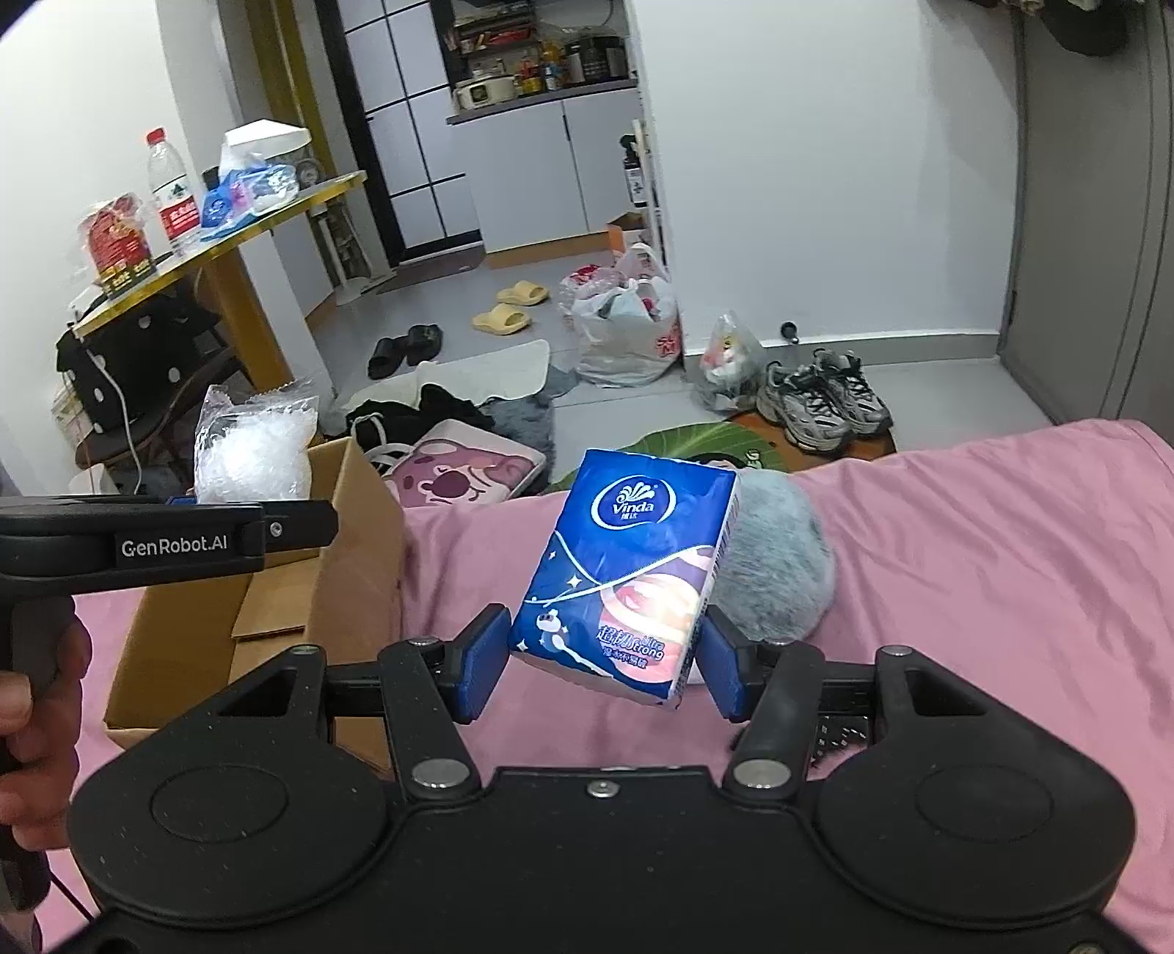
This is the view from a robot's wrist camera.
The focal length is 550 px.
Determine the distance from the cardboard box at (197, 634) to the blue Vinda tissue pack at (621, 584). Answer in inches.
approximately 13.1 in
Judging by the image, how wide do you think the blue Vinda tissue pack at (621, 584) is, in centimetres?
approximately 4.5 cm
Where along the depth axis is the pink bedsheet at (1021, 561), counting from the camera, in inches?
approximately 10.6 in
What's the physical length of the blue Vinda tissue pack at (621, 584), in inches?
approximately 2.5 in
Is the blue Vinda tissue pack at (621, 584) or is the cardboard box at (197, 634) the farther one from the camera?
the cardboard box
